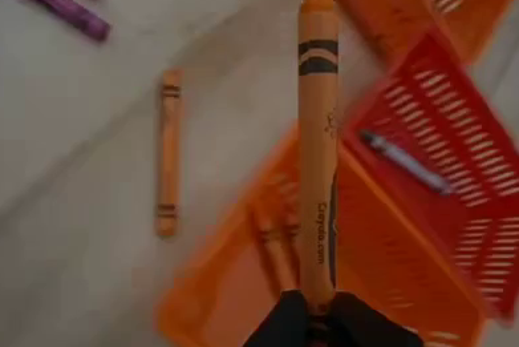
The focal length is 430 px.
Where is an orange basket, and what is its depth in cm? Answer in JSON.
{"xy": [386, 258], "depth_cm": 24.0}
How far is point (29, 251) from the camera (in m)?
0.182
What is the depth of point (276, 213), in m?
0.239
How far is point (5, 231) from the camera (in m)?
0.178
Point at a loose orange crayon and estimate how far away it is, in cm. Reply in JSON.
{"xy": [167, 150], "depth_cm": 21.7}
